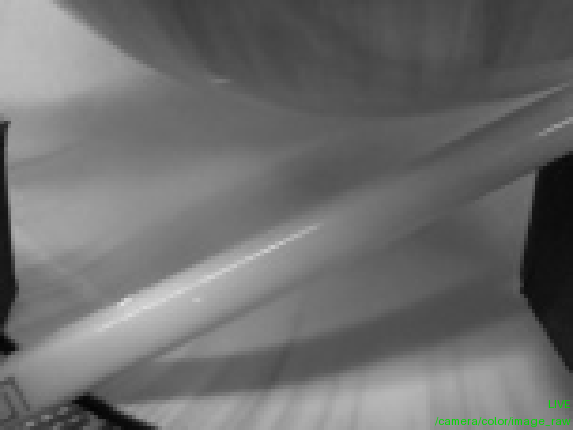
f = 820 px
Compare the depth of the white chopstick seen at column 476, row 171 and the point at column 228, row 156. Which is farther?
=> The point at column 228, row 156
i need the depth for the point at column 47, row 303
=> 10.1 cm
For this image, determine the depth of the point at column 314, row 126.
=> 13.3 cm
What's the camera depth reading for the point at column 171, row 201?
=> 12.8 cm
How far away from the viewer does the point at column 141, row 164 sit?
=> 13.0 cm
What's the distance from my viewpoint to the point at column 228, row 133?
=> 13.3 cm
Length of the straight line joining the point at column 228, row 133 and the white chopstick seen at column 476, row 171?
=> 5.8 cm
